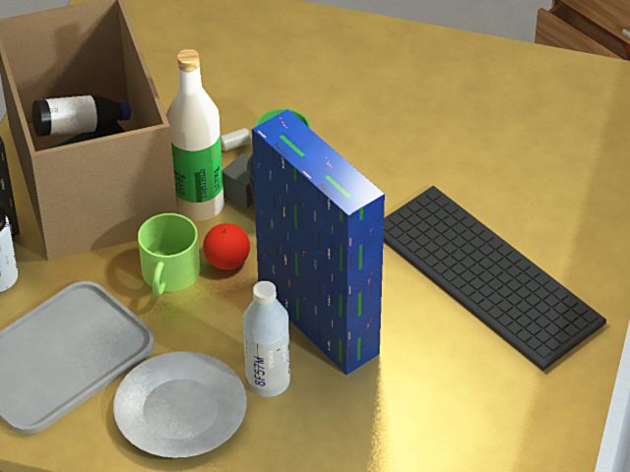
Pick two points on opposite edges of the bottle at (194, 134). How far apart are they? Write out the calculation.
Real span: about 6.9 cm
Edge pixels: (171, 137), (218, 132)
Span in the image = sqrt((218 - 171)^2 + (137 - 132)^2) = 47 px
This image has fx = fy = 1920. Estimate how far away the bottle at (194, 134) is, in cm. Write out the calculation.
Distance from the camera = focal length * real span / span in the image = 1920 * 6.9 / 47 = 281.9 cm
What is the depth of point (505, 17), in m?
4.281
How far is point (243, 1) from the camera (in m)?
3.235
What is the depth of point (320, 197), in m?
2.488
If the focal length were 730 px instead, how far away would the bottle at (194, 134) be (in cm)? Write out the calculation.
Distance from the camera = focal length * real span / span in the image = 730 * 6.9 / 47 = 107.2 cm
